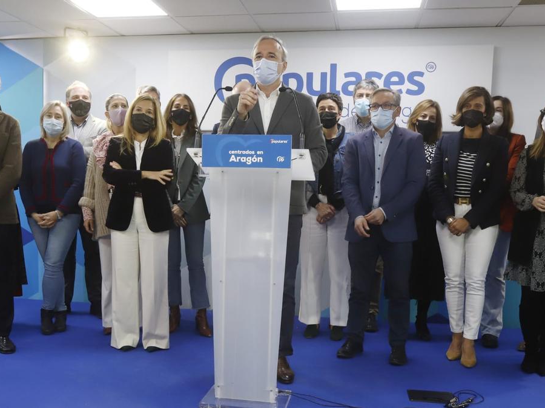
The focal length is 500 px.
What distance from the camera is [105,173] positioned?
3229 mm

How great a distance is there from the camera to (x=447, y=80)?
180 inches

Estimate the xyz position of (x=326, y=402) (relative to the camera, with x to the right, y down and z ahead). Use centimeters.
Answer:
(28, 102, 259)

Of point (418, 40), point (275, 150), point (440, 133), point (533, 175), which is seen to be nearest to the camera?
point (275, 150)

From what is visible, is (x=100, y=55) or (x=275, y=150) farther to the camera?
(x=100, y=55)

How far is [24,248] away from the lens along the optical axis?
536 centimetres

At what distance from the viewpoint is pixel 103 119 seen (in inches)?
195

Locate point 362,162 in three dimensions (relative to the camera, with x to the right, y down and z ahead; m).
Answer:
(0.56, -0.26, 3.15)

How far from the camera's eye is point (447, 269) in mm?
3201

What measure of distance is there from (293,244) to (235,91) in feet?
6.89

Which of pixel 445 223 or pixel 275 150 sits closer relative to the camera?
pixel 275 150

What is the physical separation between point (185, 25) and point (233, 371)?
350cm

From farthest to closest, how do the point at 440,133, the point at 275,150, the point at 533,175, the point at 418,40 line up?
the point at 418,40, the point at 440,133, the point at 533,175, the point at 275,150

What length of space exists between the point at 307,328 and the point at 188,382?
1.21m

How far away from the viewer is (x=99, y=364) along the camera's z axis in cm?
310

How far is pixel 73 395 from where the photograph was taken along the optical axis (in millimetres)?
2639

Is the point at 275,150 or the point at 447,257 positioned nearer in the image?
the point at 275,150

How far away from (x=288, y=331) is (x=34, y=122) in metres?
3.90

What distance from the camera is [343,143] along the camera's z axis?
145 inches

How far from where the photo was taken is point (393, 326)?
3.15 meters

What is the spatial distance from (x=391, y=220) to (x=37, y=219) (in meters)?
2.53

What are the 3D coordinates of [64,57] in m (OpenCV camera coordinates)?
(-2.16, -1.53, 5.23)

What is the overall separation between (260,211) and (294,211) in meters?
0.60
